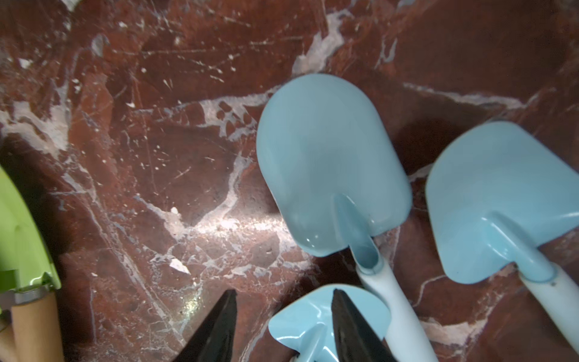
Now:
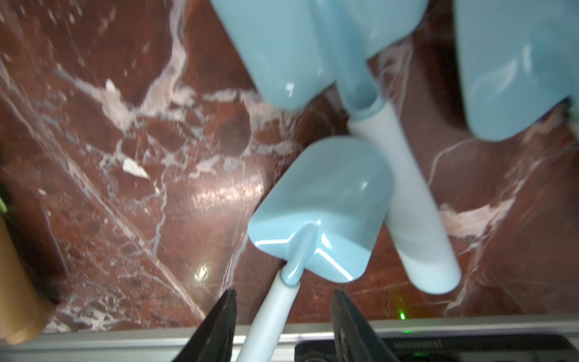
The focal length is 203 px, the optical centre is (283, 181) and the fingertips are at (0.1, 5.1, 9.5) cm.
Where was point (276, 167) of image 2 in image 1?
[296, 277]
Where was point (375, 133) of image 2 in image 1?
[377, 286]
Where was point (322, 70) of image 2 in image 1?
[339, 236]
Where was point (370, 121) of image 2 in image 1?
[373, 277]
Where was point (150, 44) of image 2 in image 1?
[211, 189]
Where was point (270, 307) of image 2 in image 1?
out of view
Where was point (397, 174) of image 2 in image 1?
[393, 311]
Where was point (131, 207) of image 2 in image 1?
[169, 294]
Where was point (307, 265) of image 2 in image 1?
[316, 359]
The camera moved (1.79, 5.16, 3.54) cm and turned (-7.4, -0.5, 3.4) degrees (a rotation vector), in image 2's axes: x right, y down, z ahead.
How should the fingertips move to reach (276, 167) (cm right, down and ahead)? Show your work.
In image 1: (296, 277)
Lens distortion: small, but non-square pixels can throw off triangulation
Depth by eye ≈ 11.6 cm
Right of the camera = (x - centre x) * depth / focal length = (276 - 283) * 11.6 / 203 = -0.4 cm
Down from the camera = (y - centre y) * depth / focal length = (167 - 181) * 11.6 / 203 = -0.8 cm
From the fingertips = (right, down, depth) - fingertips = (-0.4, -0.8, 11.6) - (0.1, 5.1, 9.5) = (-0.5, -5.9, 2.1) cm
Would the fingertips close on that exact spot? no
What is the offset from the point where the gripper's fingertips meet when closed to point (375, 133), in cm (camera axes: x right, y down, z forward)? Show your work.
In image 1: (377, 286)
Lens distortion: small, but non-square pixels can throw off triangulation
Depth by eye ≈ 8.0 cm
Right of the camera = (x - centre x) * depth / focal length = (375 - 283) * 8.0 / 203 = 3.6 cm
Down from the camera = (y - centre y) * depth / focal length = (133 - 181) * 8.0 / 203 = -1.9 cm
From the fingertips = (right, down, depth) - fingertips = (3.6, -1.9, 8.0) - (0.1, 5.1, 9.5) = (3.5, -7.0, -1.5) cm
Would the fingertips close on that exact spot? no
